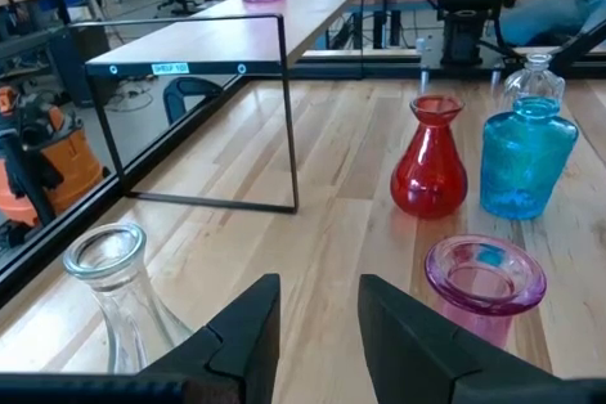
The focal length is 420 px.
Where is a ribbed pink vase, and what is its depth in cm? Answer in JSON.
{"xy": [485, 275], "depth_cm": 13.0}
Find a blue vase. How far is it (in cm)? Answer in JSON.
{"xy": [532, 138], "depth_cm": 33.2}
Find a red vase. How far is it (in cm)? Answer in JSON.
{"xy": [429, 180], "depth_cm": 36.6}
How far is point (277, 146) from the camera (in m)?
0.54
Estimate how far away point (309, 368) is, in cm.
27.1
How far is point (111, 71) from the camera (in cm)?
38.1
